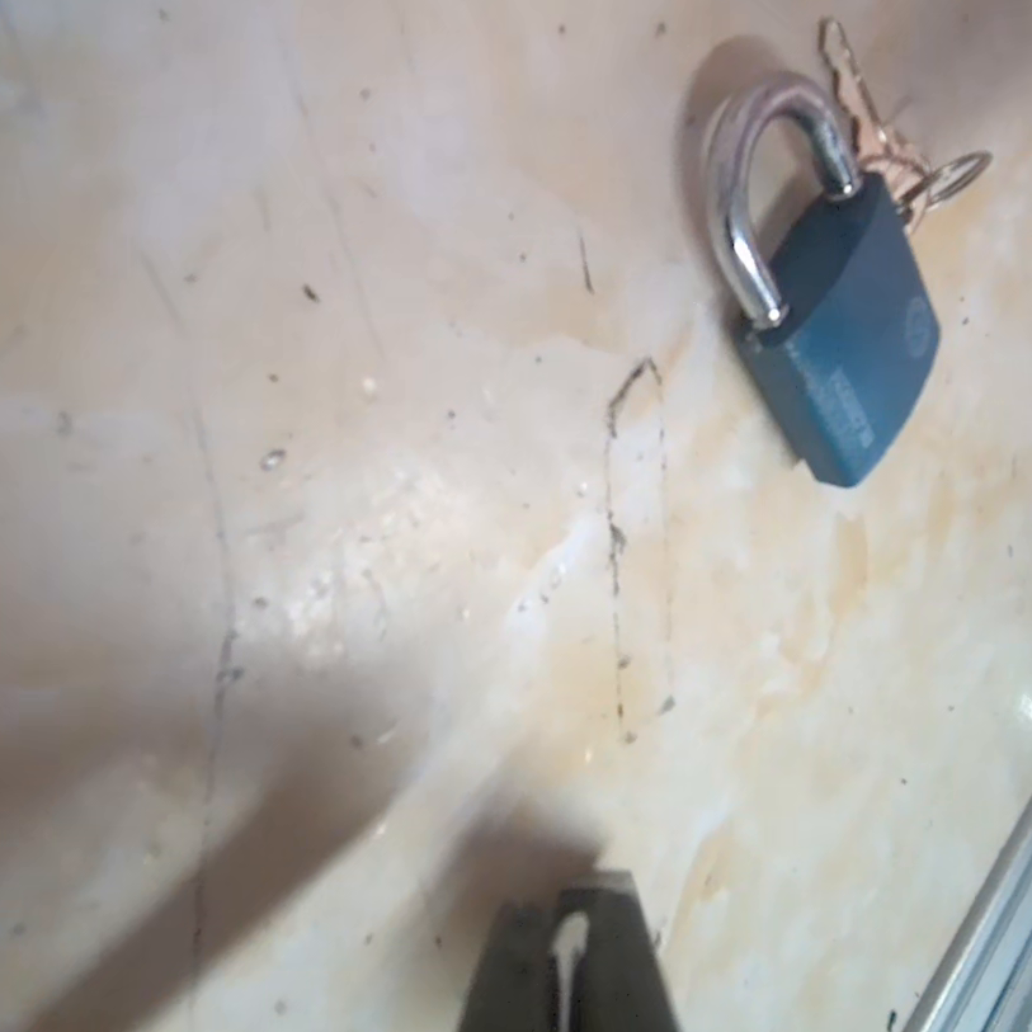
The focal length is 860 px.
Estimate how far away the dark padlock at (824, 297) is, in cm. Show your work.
True size ≈ 6.2 cm
Edge pixels: (756, 81), (877, 462)
Size in pixels = √((877 - 756)² + (462 - 81)²) = 400 px
Distance from the camera = focal length × true size / size in pixels = 860 × 6.2 / 400 = 13.3 cm
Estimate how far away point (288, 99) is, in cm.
8.8
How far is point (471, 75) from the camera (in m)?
0.10
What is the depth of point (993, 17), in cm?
17.9
